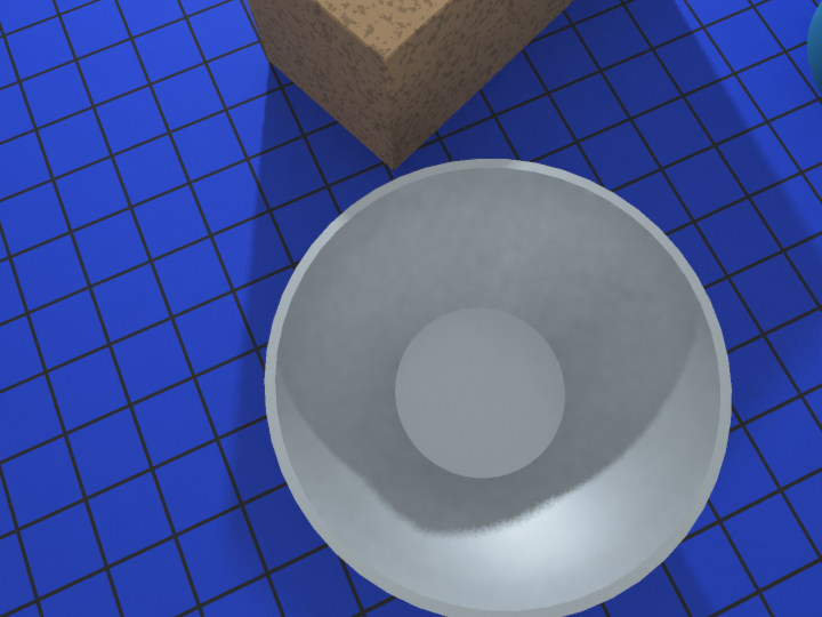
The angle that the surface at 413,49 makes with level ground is 90 deg.
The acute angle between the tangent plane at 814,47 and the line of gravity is 3 deg.
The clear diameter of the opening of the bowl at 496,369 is 17 centimeters.
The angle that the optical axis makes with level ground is 76 deg.
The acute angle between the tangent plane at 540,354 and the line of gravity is 90 deg.
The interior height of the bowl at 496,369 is 7 centimeters.
